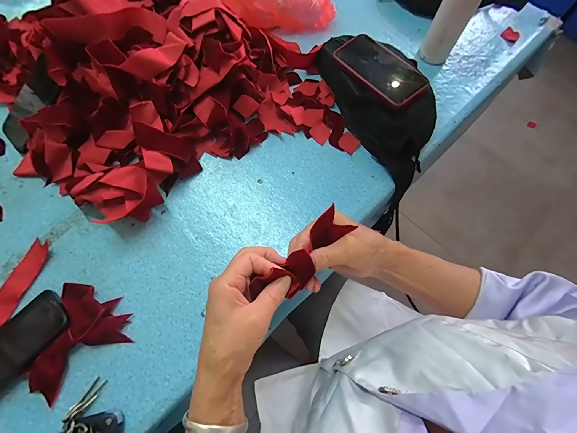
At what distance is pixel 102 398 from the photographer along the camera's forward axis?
15.06 inches

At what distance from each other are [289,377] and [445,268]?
1.018 feet

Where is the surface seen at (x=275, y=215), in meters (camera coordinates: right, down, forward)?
(-0.021, -0.002, 0.472)

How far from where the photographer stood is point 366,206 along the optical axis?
1.592 ft

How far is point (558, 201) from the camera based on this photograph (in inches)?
49.53

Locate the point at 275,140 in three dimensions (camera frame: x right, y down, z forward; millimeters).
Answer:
(-23, -139, 527)

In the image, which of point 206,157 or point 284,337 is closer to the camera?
point 206,157

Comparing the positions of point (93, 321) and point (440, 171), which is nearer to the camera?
point (93, 321)

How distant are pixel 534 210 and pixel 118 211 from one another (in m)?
1.496

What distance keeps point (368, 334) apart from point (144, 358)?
34.4 centimetres

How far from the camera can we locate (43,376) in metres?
0.379

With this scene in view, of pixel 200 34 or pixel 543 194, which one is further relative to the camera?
pixel 543 194

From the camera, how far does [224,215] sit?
474 mm

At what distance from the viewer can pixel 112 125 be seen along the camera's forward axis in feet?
1.598

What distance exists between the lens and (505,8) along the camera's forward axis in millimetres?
634

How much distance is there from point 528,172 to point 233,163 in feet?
4.609

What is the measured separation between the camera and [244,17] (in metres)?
0.583

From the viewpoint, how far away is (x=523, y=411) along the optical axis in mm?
186

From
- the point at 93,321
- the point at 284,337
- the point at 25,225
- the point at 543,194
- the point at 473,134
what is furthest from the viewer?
the point at 473,134

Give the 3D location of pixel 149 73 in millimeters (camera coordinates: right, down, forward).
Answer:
(-220, -226, 460)

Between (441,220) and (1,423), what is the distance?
1356 millimetres

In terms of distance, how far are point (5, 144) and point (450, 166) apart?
1524mm

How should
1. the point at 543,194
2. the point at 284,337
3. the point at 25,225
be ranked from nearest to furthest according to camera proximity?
the point at 25,225 → the point at 284,337 → the point at 543,194
